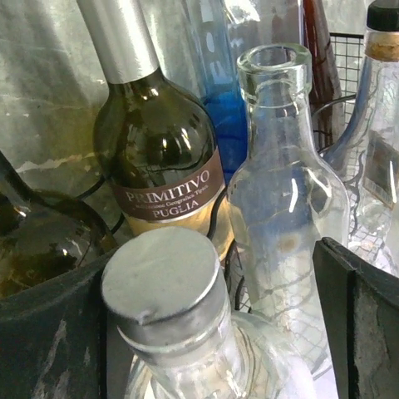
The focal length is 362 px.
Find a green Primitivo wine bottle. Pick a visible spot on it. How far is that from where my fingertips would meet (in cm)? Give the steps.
Where the fingertips would meet: at (233, 242), depth ~ 14.9 cm
Green Primitivo wine bottle: at (156, 158), depth ~ 19.6 cm
Forward = object depth - fingertip depth = 19.6 - 14.9 = 4.7 cm
Right of the fingertips ~ -4.4 cm
Down from the fingertips ~ -4.0 cm
Straight-line distance = sqrt(forward**2 + right**2 + down**2) = sqrt(4.7**2 + (-4.4)**2 + (-4.0)**2) = 7.6 cm
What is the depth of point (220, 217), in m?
0.242
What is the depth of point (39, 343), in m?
0.067
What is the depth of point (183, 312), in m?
0.090
